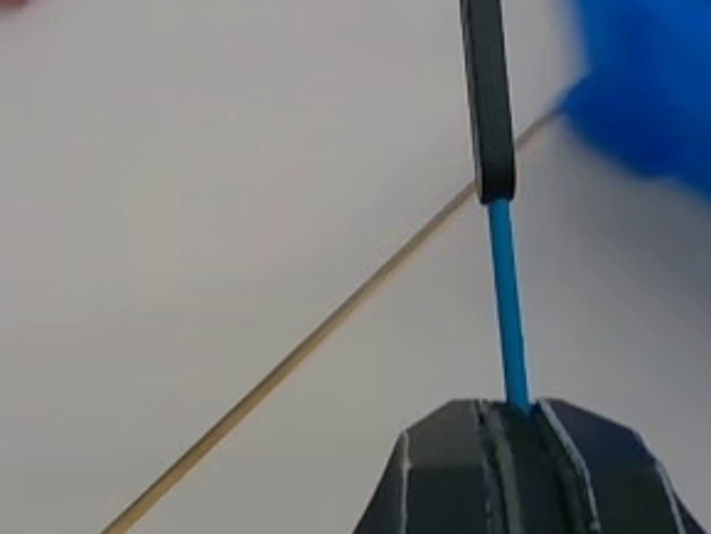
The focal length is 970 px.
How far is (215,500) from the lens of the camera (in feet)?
0.922

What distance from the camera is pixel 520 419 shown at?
0.080 meters

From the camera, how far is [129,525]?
0.933 feet

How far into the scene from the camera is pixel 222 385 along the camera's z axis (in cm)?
30.1

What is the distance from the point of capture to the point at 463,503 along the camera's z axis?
6.9cm

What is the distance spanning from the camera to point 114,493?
0.291 m

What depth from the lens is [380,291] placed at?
30.1 cm

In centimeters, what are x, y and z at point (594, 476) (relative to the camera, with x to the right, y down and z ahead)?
(1.7, 1.5, 6.9)

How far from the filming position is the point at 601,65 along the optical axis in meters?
0.266

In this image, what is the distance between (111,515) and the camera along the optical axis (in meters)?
0.287
